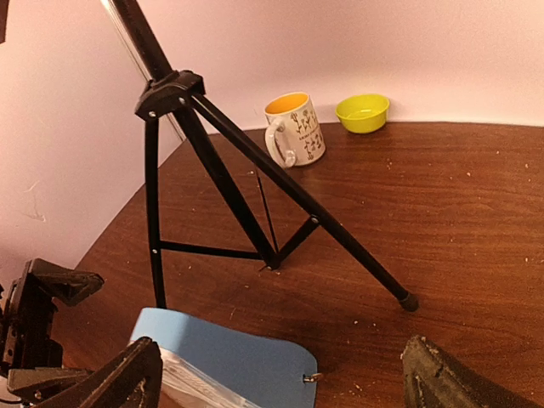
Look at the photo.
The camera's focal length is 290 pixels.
Q: Please estimate the fingertips' distance from the tripod legs at (340, 229). Give it in centimeters. Number only.
A: 16.8
